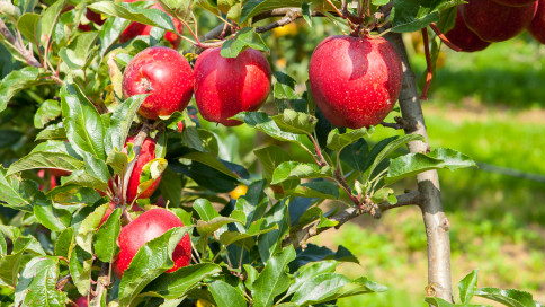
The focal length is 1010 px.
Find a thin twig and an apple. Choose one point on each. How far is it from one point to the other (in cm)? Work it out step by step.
Thin twig: at (347, 218), depth ≈ 92.5 cm
Apple: at (355, 79), depth ≈ 86.0 cm
Gap in the image plane ≈ 12.7 cm
Depth gap = 92.5 - 86.0 = 6.5 cm
Distance = √(gap in the image plane² + depth gap²) = √(12.7² + 6.5²) = 14.3 cm
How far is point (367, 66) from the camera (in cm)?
86.6
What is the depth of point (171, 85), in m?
0.908
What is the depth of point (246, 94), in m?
0.926
